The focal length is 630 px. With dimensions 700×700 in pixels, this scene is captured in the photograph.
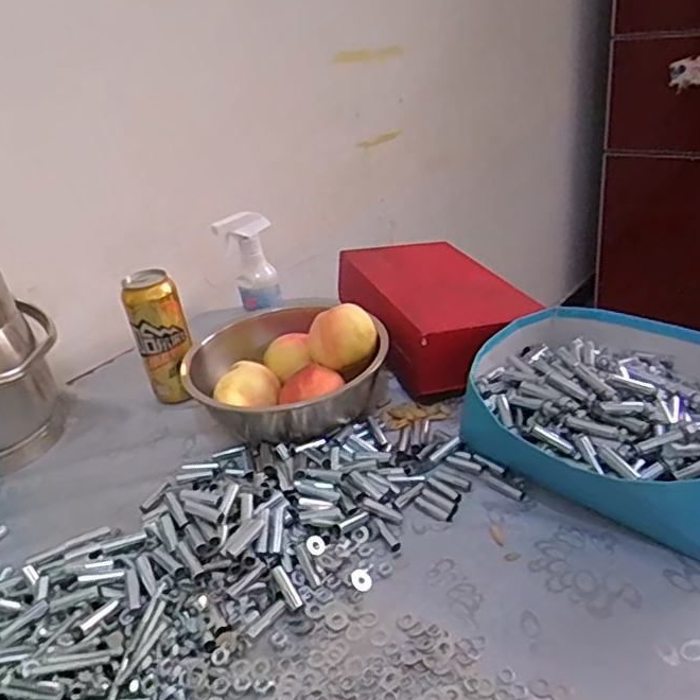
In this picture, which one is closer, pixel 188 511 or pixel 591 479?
pixel 591 479

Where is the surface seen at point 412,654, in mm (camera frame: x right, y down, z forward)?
(48, 234, 478)

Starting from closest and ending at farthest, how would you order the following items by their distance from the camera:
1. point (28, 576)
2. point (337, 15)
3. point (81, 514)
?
point (28, 576) < point (81, 514) < point (337, 15)

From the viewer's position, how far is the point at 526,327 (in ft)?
2.384

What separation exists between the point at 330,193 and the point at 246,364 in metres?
0.630

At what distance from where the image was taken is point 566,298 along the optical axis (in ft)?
7.703

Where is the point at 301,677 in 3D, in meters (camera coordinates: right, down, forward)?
(-0.036, 0.249, 0.479)

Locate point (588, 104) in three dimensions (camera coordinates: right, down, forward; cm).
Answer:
(74.7, -77.0, 193.2)

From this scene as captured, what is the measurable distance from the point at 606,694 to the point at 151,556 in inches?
14.95

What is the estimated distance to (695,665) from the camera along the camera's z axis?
17.43 inches

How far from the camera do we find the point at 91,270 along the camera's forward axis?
936 mm

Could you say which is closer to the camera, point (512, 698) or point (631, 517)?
point (512, 698)

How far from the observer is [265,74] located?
3.673 ft

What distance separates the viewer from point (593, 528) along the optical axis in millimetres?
565

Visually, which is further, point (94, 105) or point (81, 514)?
point (94, 105)

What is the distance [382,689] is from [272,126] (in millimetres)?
959

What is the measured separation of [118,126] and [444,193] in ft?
4.119

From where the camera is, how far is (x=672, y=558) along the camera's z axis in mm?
521

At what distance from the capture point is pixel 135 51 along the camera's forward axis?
3.112 feet

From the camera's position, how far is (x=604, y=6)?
1.714 meters

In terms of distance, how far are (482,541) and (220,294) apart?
661mm

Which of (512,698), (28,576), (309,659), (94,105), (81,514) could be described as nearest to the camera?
(512,698)

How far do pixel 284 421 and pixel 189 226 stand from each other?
1.647 ft
